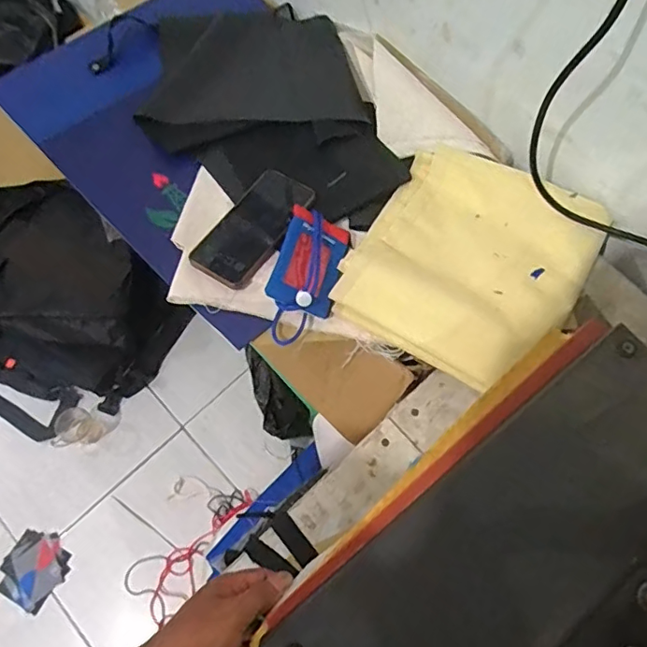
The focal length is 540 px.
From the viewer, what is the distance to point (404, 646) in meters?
0.37

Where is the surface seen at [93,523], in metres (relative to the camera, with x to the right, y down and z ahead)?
(-0.481, 0.417, 1.125)

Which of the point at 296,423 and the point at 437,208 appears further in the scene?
the point at 296,423

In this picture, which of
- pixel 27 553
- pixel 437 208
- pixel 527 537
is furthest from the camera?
pixel 27 553

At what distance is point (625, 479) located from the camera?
1.363 ft

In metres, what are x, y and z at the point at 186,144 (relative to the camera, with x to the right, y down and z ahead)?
(-0.181, -0.237, 0.713)

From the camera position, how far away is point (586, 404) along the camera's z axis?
437 millimetres

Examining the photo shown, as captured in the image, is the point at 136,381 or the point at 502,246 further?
the point at 136,381

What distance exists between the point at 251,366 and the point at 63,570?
0.56 m

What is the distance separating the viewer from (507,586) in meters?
0.39

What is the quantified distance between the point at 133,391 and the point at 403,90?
89.7cm

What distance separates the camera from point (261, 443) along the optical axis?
3.845 ft

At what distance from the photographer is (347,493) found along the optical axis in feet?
1.89

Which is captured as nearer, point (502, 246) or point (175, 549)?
point (502, 246)

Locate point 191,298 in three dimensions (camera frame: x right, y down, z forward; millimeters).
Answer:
(-153, -29, 624)

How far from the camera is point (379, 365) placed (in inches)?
24.57

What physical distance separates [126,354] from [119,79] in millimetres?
610

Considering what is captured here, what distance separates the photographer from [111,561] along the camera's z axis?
1100 millimetres

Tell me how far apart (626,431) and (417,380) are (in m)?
0.23

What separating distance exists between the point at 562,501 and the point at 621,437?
73 mm

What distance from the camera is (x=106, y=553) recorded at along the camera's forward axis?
1.10 meters

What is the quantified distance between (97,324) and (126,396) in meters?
0.19

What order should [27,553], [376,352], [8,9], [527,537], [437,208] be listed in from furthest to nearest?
[8,9]
[27,553]
[437,208]
[376,352]
[527,537]
